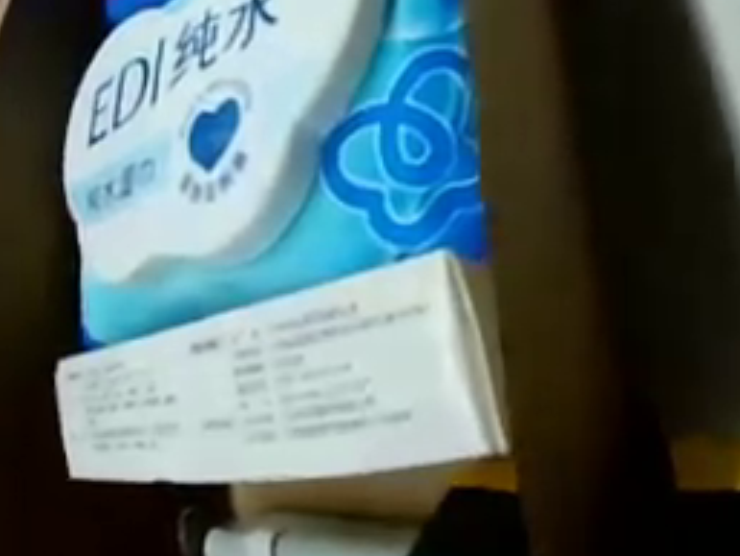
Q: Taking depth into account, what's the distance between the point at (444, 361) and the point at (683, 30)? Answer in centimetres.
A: Roughly 11.0 centimeters
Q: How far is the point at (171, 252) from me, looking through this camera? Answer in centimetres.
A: Roughly 12.2 centimeters
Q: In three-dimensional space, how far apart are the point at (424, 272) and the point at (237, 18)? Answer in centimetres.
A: Roughly 7.5 centimeters
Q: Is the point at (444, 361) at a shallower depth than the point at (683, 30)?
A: Yes
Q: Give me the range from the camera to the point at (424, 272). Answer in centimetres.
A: Roughly 8.3 centimeters
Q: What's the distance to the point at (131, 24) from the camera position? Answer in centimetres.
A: Roughly 15.4 centimeters
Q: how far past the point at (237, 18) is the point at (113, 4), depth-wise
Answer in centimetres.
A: Roughly 6.1 centimeters
